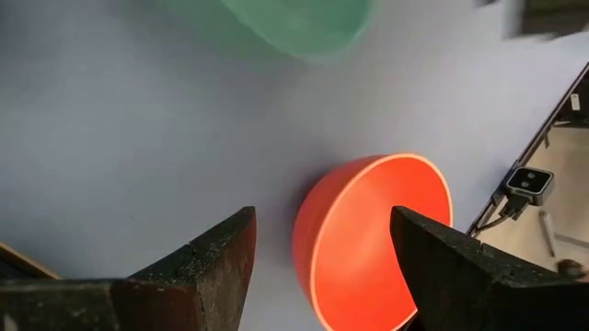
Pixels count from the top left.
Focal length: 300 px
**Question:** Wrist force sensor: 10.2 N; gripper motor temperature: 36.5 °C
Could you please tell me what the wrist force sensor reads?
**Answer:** The wrist force sensor reads 10.2 N.

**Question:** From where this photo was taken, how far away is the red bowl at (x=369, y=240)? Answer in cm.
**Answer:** I'd estimate 30.9 centimetres.

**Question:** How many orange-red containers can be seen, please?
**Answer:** Just one.

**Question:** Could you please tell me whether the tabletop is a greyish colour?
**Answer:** Yes, it is greyish.

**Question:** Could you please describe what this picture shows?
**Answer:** A close view from a gripper shows its two dark fingers around an orange-red bowl-like container on a grey surface, with a green container nearby and a small device with a cable off to the side.

